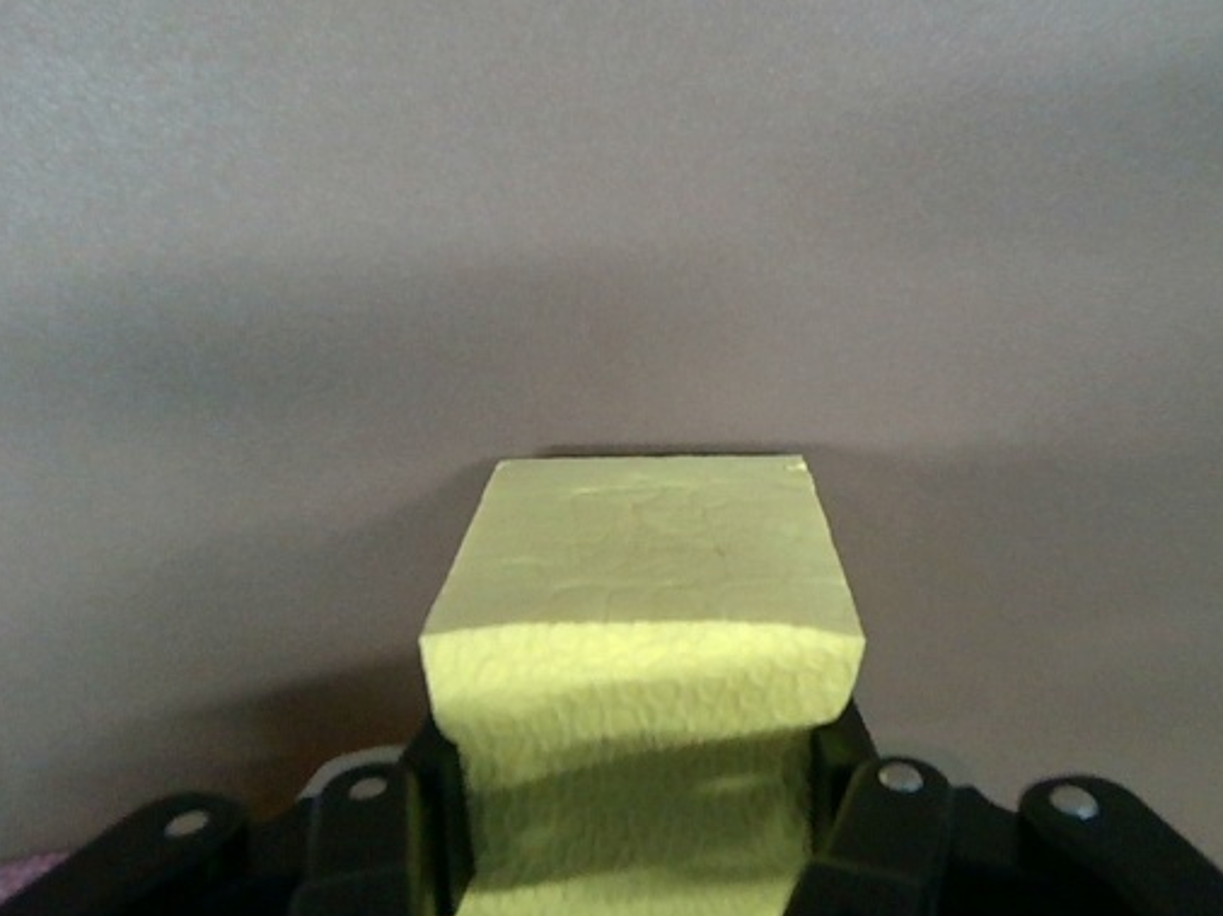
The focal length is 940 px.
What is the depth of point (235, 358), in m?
0.181
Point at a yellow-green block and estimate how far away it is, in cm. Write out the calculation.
Position in the image: (639, 639)
Opposite edges: (429, 690), (851, 690)
Span in pixels = 851 - 429 = 422 px
Physical span ≈ 5.5 cm
Depth = focal length * physical span / span in pixels = 940 * 5.5 / 422 = 12.3 cm
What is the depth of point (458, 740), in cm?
12.7
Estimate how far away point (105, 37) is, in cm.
16.6
